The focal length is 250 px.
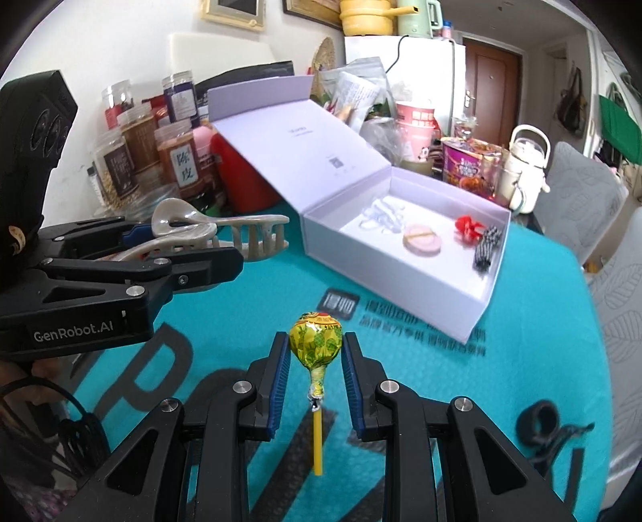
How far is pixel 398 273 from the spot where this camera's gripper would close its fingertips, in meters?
0.132

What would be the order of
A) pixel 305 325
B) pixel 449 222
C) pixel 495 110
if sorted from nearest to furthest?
pixel 305 325 < pixel 449 222 < pixel 495 110

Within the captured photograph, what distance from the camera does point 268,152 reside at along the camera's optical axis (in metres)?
0.309

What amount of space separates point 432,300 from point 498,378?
4.24 inches

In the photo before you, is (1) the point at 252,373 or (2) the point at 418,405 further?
(1) the point at 252,373

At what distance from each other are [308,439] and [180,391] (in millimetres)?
128

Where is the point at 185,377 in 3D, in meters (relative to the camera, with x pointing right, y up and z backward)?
(-0.127, -0.101, -0.202)

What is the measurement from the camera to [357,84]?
0.468 metres

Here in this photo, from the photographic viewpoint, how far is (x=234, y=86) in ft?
0.928

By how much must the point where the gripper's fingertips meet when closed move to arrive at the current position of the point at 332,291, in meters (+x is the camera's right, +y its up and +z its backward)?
(0.018, 0.017, -0.144)

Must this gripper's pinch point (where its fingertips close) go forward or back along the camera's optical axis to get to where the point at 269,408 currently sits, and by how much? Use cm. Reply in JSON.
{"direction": "back", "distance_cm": 5.9}

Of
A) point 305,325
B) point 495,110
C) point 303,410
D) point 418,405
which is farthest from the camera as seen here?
point 495,110

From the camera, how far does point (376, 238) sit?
333mm

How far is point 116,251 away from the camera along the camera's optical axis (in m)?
0.126

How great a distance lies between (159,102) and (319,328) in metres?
0.529

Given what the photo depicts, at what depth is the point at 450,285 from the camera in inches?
7.52

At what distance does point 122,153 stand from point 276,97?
0.909ft

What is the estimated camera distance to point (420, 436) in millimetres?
52

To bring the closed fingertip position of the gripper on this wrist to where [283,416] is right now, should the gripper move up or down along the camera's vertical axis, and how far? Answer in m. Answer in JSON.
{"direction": "down", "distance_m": 0.080}

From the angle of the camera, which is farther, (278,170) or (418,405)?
(278,170)

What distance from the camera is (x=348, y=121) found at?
446 millimetres

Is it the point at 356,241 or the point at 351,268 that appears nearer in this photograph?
the point at 356,241

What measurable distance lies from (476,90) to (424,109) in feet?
11.751

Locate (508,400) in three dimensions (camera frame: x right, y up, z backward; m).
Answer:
(0.180, -0.117, -0.155)

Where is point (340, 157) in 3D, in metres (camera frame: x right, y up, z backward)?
(0.038, 0.179, -0.349)

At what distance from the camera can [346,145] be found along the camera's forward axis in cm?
36.8

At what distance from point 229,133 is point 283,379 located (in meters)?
0.347
